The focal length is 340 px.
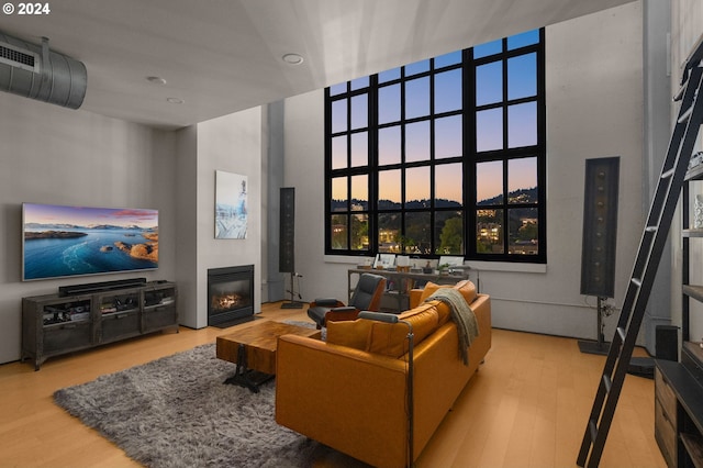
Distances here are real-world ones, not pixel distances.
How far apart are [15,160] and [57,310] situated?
166 centimetres

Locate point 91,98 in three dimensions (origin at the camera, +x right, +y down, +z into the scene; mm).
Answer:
(-2880, -1504, 3820)

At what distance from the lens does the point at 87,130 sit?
429cm

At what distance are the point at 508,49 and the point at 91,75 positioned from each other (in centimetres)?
521

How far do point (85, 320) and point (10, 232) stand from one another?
1.19 meters

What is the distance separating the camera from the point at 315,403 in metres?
2.05

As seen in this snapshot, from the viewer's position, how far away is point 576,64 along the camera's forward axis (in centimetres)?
447

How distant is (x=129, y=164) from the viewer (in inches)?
187

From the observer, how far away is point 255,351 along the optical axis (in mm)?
2943

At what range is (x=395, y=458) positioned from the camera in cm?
179

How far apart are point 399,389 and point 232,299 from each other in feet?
13.7

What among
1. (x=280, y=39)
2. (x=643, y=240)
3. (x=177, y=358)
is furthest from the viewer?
(x=177, y=358)

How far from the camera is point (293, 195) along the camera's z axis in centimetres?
655

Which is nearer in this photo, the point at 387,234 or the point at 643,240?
the point at 643,240

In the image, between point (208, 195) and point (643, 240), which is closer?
point (643, 240)

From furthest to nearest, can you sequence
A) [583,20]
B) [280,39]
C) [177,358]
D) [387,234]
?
[387,234] → [583,20] → [177,358] → [280,39]

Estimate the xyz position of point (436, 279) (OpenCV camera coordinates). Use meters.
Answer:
(1.24, 0.66, 5.00)

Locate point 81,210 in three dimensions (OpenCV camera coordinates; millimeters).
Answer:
(-3212, -281, 4105)

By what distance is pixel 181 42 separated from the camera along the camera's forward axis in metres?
2.71

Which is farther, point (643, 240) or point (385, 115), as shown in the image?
point (385, 115)

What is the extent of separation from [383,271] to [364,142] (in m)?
2.53

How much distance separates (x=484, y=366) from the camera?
11.8ft

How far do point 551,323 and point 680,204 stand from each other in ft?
6.74
